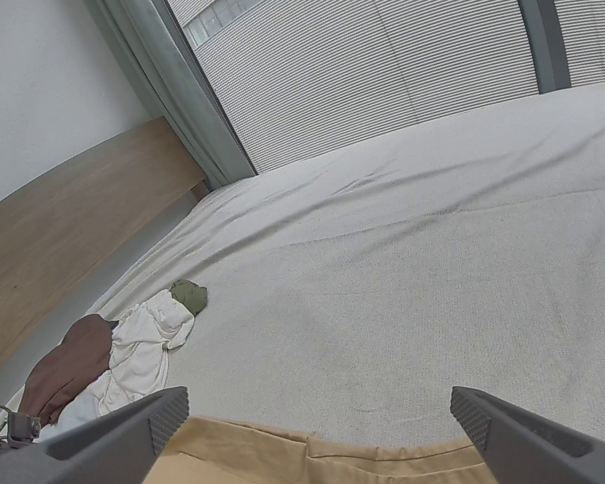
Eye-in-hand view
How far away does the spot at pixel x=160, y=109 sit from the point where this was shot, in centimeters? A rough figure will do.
~125 centimeters
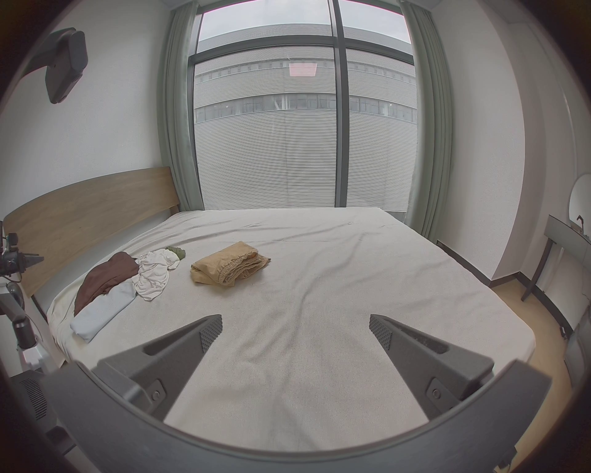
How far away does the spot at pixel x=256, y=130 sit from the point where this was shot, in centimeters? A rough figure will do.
~125 centimeters
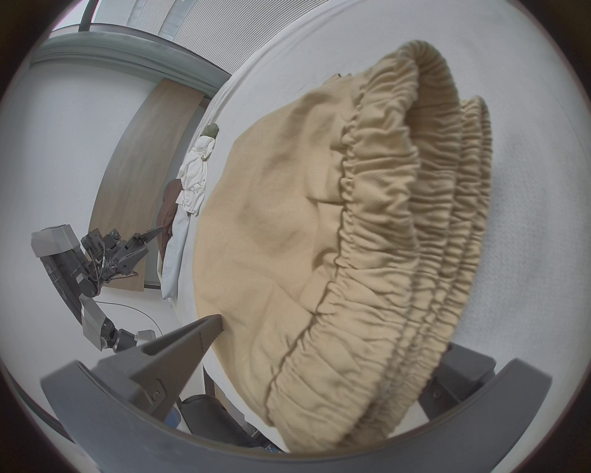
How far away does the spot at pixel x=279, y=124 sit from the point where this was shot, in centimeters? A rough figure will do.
~10 centimeters
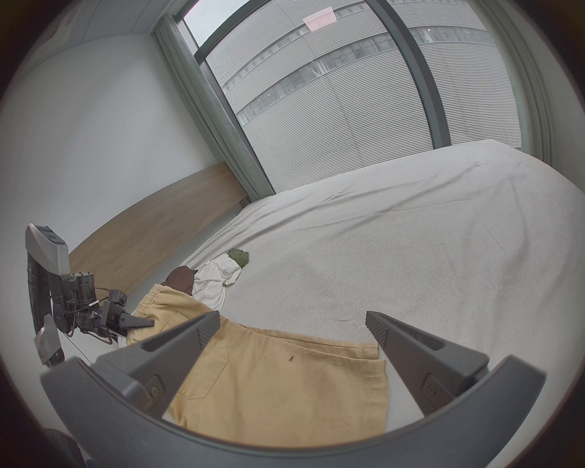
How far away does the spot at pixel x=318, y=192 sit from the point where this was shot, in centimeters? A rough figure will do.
~82 centimeters
